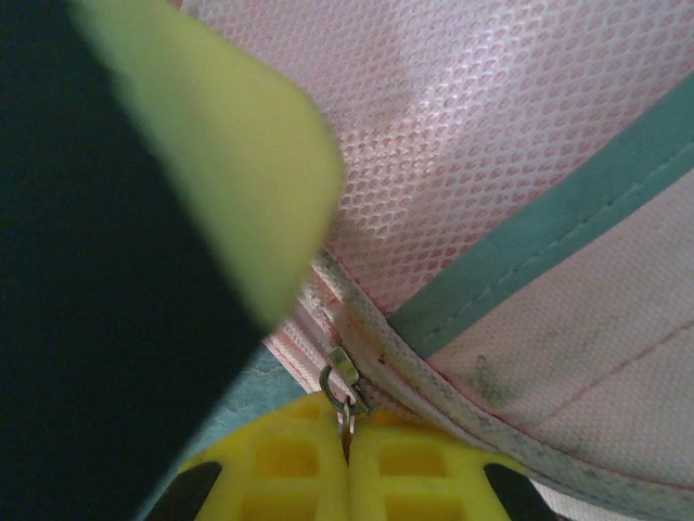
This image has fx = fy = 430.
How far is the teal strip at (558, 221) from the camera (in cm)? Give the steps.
Real span ≈ 1.0 cm
Opposite edges: (540, 197), (580, 248)
Span in pixels = √((580 - 540)² + (248 - 197)²) = 65 px
Depth = focal length × real span / span in pixels = 430 × 1.0 / 65 = 6.6 cm
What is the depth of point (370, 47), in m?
0.074
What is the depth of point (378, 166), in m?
0.074
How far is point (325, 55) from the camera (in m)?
0.078
